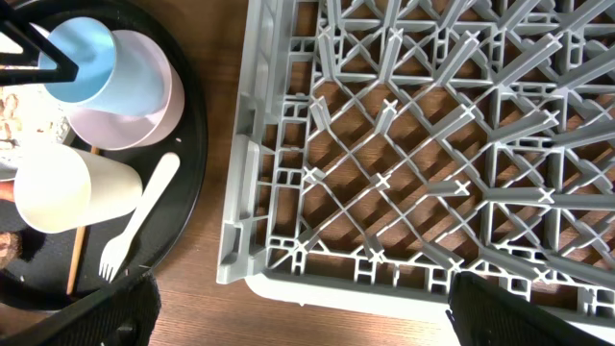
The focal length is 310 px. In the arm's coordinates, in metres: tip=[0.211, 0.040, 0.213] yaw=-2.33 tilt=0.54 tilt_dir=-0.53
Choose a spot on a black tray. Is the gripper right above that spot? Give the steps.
Black tray: at (36, 293)
Going straight down, the gripper lands at: (335, 228)
Offset right in the picture: about -0.342 m
Offset up in the picture: about -0.081 m
Picture right, in the arm's axes = (cos(yaw), sin(yaw)) = (cos(-2.33), sin(-2.33)) = (-0.688, -0.725)
Picture up, in the arm's axes = (-sin(yaw), cos(yaw)) = (0.725, -0.688)
Move = offset right * picture right + offset up * picture up = -0.342 * (-0.688, -0.725) + (-0.081) * (0.725, -0.688) = (0.177, 0.304) m
Goal = tip + move = (0.211, 0.040) + (0.177, 0.304) = (0.388, 0.344) m
Distance to move = sqrt(0.177^2 + 0.304^2) = 0.352 m
Lined up (within 0.02 m)? 0.352 >= 0.02, so no
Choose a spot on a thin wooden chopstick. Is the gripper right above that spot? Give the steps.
Thin wooden chopstick: at (80, 234)
Going straight down, the gripper lands at: (335, 228)
Offset right in the picture: about -0.288 m
Offset up in the picture: about -0.013 m
Picture right, in the arm's axes = (cos(yaw), sin(yaw)) = (cos(-2.33), sin(-2.33)) = (-0.688, -0.725)
Picture up, in the arm's axes = (-sin(yaw), cos(yaw)) = (0.725, -0.688)
Move = offset right * picture right + offset up * picture up = -0.288 * (-0.688, -0.725) + (-0.013) * (0.725, -0.688) = (0.189, 0.218) m
Goal = tip + move = (0.211, 0.040) + (0.189, 0.218) = (0.400, 0.258) m
Distance to move = sqrt(0.189^2 + 0.218^2) = 0.289 m
Lined up (within 0.02 m)? 0.289 >= 0.02, so no
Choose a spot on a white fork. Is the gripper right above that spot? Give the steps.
White fork: at (118, 245)
Going straight down, the gripper lands at: (335, 228)
Offset right in the picture: about -0.236 m
Offset up in the picture: about -0.023 m
Picture right, in the arm's axes = (cos(yaw), sin(yaw)) = (cos(-2.33), sin(-2.33)) = (-0.688, -0.725)
Picture up, in the arm's axes = (-sin(yaw), cos(yaw)) = (0.725, -0.688)
Move = offset right * picture right + offset up * picture up = -0.236 * (-0.688, -0.725) + (-0.023) * (0.725, -0.688) = (0.146, 0.187) m
Goal = tip + move = (0.211, 0.040) + (0.146, 0.187) = (0.357, 0.227) m
Distance to move = sqrt(0.146^2 + 0.187^2) = 0.237 m
Lined up (within 0.02 m)? 0.237 >= 0.02, so no
